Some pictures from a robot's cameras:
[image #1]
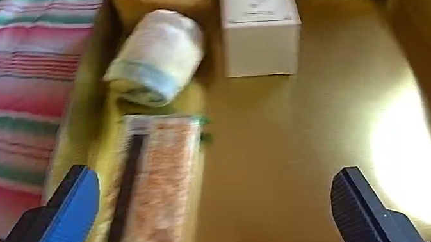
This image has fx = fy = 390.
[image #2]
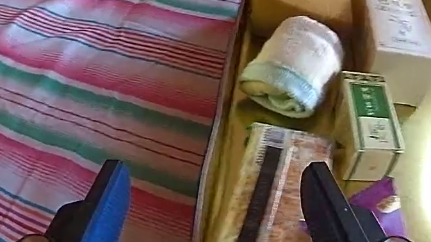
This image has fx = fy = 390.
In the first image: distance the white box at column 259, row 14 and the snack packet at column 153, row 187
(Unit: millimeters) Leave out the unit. 139
